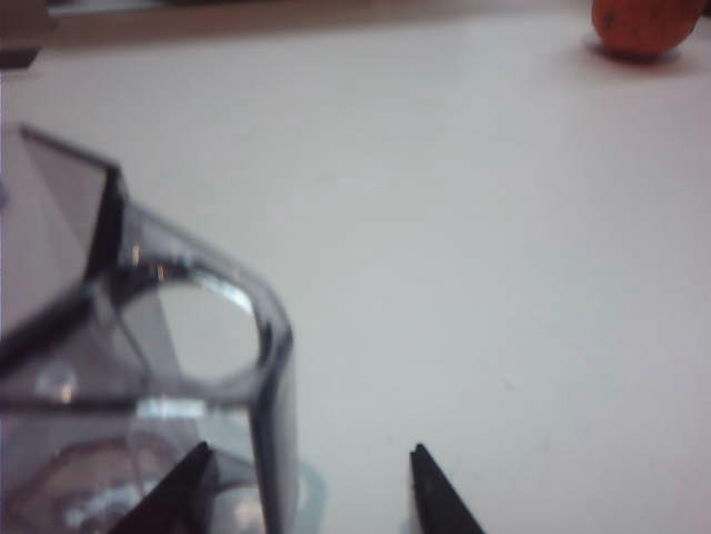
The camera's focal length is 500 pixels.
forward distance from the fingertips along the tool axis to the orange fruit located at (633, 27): 354 millimeters
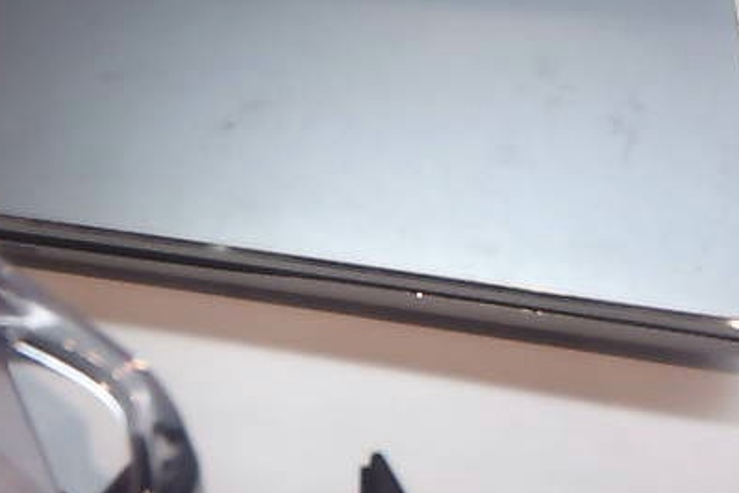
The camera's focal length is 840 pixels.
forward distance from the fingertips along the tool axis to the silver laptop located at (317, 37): 142 millimeters
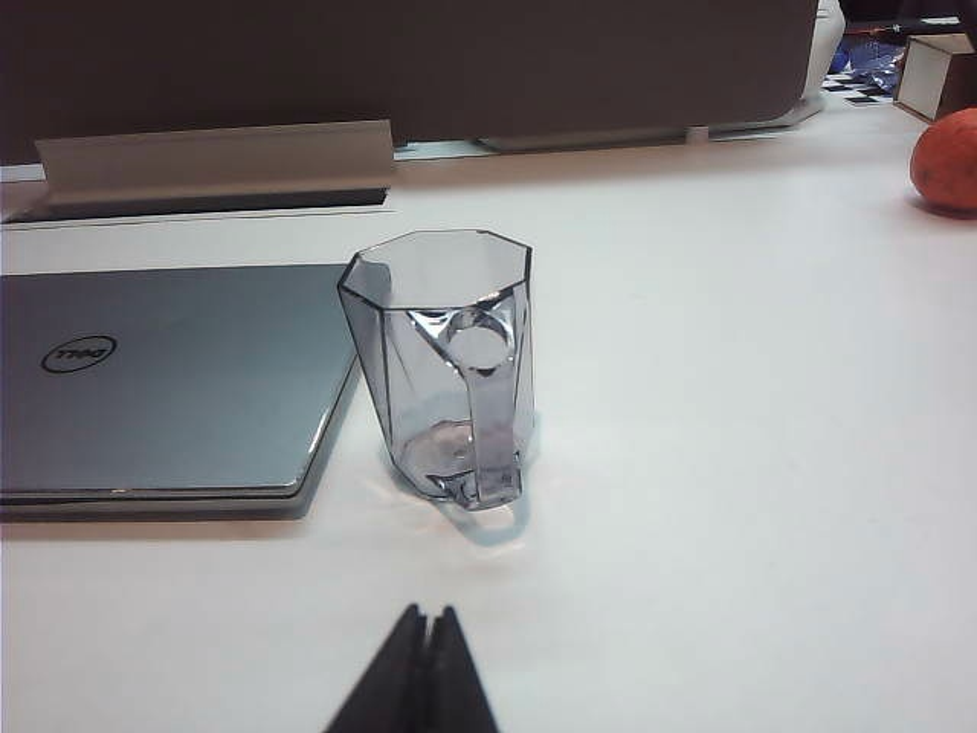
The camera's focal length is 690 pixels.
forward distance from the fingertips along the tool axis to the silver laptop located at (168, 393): 238 millimeters
